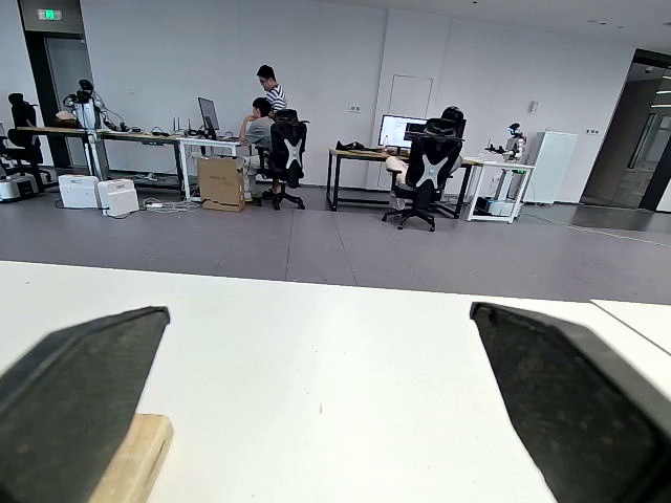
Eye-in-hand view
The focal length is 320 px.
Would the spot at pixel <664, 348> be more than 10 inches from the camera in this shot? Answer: Yes
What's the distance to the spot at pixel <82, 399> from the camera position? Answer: Approx. 2.5 inches
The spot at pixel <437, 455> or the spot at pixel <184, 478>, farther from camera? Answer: The spot at pixel <437, 455>
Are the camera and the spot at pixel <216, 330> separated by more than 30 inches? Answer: No
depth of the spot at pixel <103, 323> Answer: Approx. 2.8 inches
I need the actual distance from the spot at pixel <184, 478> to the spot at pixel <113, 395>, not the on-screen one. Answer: Approx. 5.8 inches
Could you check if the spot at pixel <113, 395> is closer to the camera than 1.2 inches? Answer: No
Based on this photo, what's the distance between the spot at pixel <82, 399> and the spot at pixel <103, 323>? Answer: Approx. 0.6 inches
